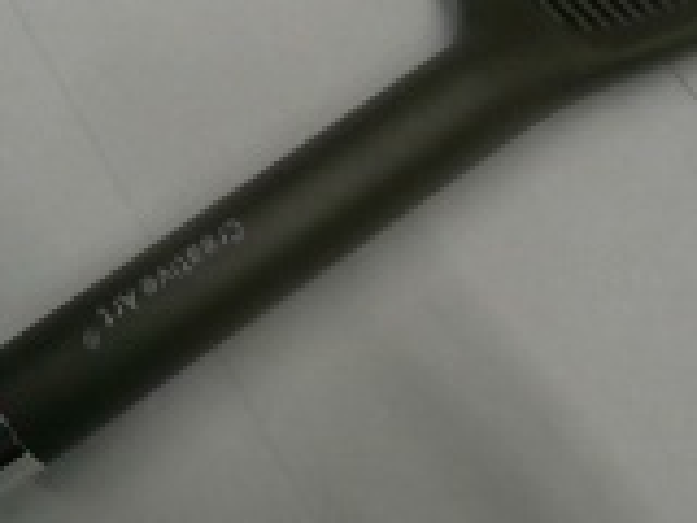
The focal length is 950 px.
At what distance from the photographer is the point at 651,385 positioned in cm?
15.7

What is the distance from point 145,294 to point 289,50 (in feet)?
0.183

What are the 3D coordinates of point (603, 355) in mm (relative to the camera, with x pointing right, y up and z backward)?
(40, -15, -158)

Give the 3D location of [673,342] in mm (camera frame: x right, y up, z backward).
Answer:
(51, -13, -158)

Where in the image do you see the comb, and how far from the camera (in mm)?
(472, 115), 151 mm

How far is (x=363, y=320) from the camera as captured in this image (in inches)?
6.23

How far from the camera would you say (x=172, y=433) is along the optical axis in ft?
0.505

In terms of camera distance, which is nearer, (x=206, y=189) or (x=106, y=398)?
(x=106, y=398)

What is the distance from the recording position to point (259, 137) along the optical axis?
0.165 metres

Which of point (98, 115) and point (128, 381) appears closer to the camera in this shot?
point (128, 381)

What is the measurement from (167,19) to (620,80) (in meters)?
0.081

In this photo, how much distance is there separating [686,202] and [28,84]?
11.7 centimetres

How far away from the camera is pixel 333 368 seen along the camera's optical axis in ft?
0.514

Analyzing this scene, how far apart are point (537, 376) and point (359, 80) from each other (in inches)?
2.32

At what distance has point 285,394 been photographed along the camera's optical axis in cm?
15.6

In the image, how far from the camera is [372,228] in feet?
0.490

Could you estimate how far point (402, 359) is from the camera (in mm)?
157
